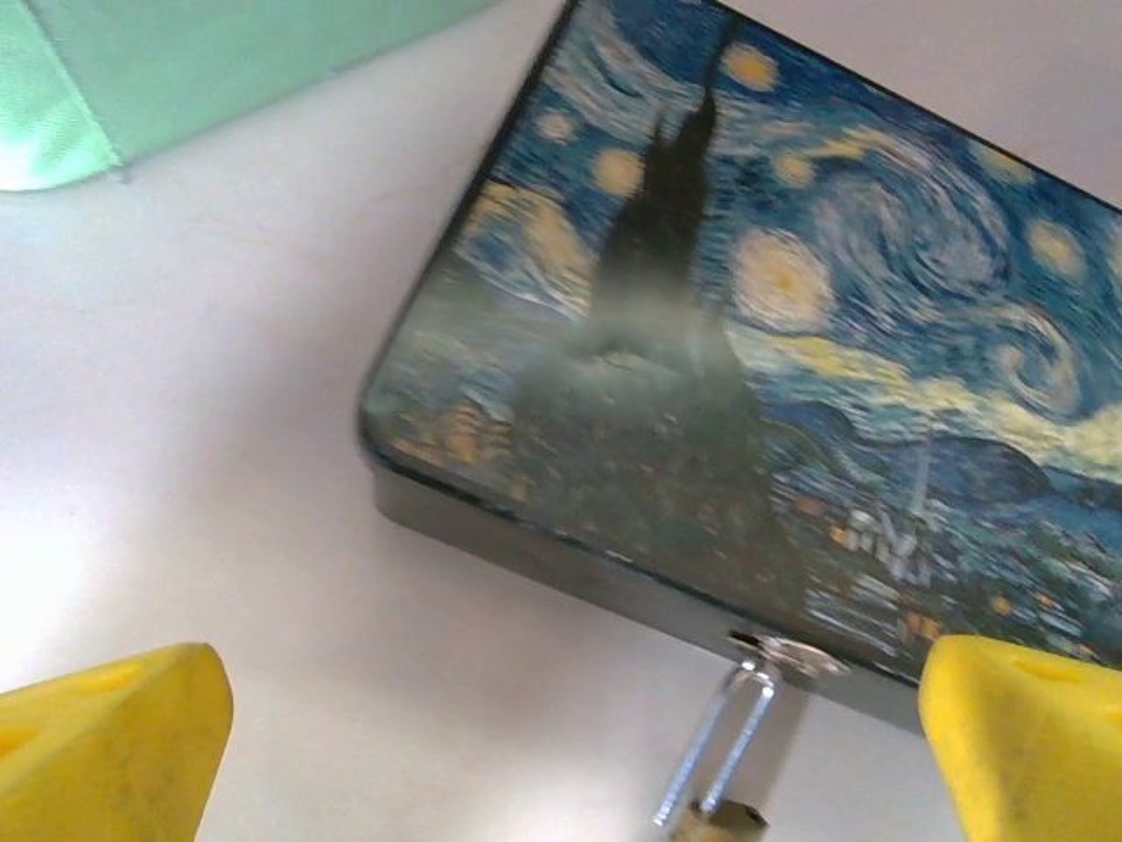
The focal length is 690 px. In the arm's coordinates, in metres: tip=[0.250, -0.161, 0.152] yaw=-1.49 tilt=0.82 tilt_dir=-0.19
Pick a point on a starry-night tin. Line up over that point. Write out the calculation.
Starry-night tin: at (754, 351)
Spot straight below the gripper: (457, 667)
Offset right in the picture ≈ 0.064 m
Offset up in the picture ≈ 0.077 m
Picture right, in the arm's axes = (cos(yaw), sin(yaw)) = (cos(-1.49), sin(-1.49)) = (0.081, -0.997)
Picture up, in the arm's axes = (-sin(yaw), cos(yaw)) = (0.997, 0.081)
Move = offset right * picture right + offset up * picture up = 0.064 * (0.081, -0.997) + 0.077 * (0.997, 0.081) = (0.082, -0.058) m
New position = tip + move = (0.250, -0.161) + (0.082, -0.058) = (0.332, -0.219) m
Distance to move = sqrt(0.082^2 + (-0.058)^2) = 0.100 m
Lined up before moving (within 0.02 m)? 0.100 >= 0.02, so no
